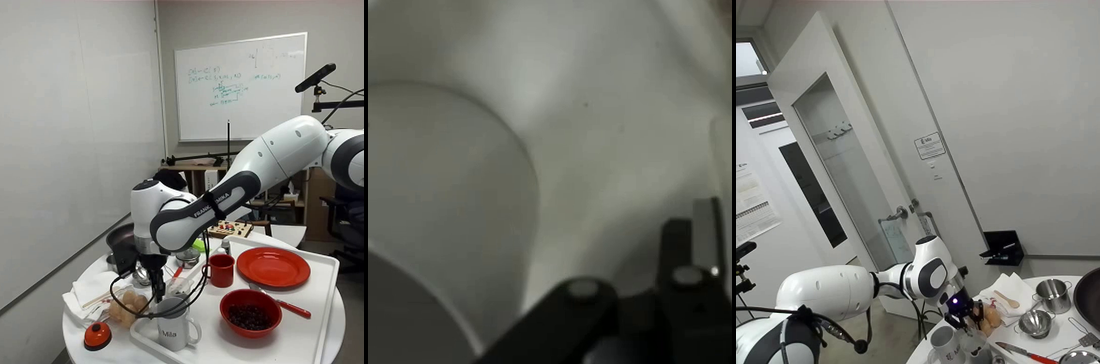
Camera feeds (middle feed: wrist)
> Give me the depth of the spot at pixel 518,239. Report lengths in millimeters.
around 179 millimeters
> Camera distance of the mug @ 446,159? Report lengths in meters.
around 0.168 meters
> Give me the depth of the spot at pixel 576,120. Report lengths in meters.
around 0.213 meters
